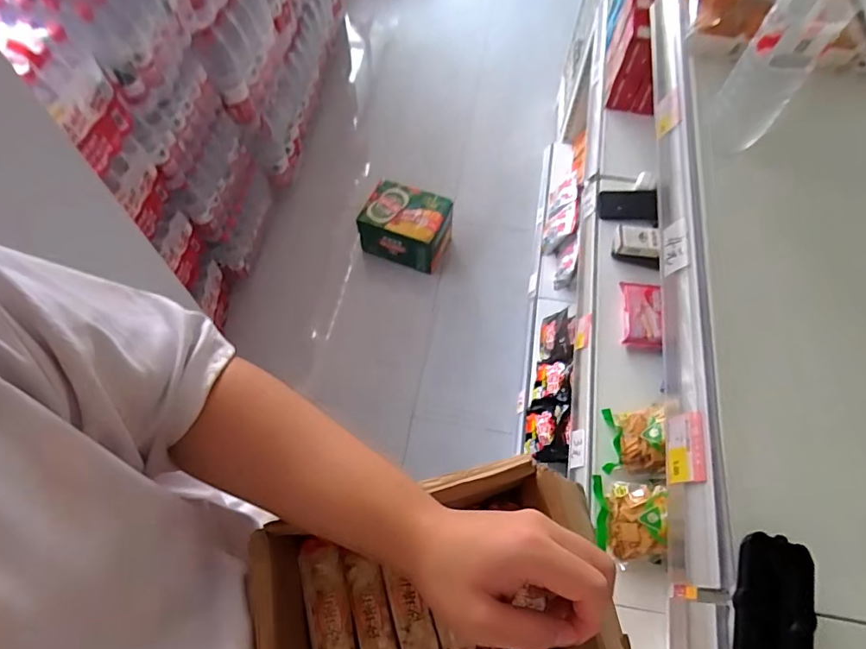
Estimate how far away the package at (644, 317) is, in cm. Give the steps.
Edges: (640, 283), (642, 351)
Physical size ≈ 13.0 cm
Apparent size = √((642 - 640)² + (351 - 283)²) = 68 px
Focal length ≈ 500 px
Depth = focal length × physical size / apparent size = 500 × 13.0 / 68 = 95.6 cm
